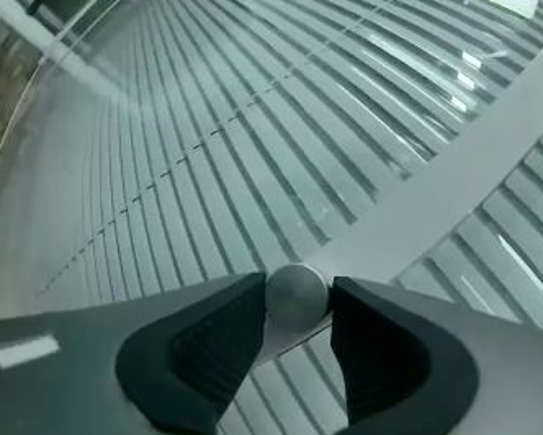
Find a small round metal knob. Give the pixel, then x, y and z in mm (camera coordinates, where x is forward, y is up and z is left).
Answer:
(296,295), at (115, -36, -11)

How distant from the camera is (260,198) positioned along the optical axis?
0.19m

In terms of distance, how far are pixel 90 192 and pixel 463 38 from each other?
466 millimetres

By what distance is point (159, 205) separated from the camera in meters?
0.24

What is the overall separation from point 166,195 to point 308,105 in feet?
0.53

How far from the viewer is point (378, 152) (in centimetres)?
15.7

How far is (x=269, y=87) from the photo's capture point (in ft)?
0.71

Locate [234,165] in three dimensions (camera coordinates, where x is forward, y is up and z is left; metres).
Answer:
(0.211, 0.044, 0.032)

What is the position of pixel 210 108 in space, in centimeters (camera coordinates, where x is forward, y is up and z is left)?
(24.5, 11.3, 6.8)

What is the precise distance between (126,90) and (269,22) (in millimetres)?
267

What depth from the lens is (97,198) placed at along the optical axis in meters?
0.30

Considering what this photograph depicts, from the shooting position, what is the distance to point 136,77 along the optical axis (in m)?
0.36

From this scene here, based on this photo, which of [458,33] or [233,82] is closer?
[458,33]

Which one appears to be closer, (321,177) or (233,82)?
(321,177)

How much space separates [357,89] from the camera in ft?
0.57

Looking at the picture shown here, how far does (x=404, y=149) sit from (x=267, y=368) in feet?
0.56

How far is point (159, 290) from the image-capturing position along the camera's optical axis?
0.708ft

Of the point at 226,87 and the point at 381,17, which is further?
the point at 226,87
